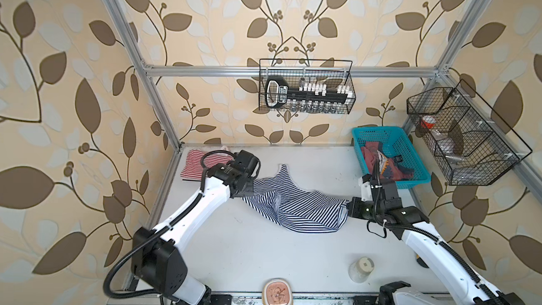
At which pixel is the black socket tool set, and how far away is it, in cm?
(308, 97), 84.8 cm
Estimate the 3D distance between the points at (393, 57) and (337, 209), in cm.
63.5
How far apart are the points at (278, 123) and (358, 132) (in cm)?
41.5
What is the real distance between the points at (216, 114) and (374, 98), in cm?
73.9
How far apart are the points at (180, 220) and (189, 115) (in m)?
0.783
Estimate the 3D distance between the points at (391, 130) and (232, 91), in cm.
82.0
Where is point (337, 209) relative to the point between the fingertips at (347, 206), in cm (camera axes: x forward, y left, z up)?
1.8, 3.0, -1.6
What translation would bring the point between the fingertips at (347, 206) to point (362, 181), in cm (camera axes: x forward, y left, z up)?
-6.5, -2.7, 9.3
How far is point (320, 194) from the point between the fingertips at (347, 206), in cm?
16.5
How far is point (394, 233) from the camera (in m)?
0.585
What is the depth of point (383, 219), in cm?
59.4
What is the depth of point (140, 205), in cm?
95.3
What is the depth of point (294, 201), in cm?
96.6
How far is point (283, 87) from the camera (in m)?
0.831
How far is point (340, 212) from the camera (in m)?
0.843
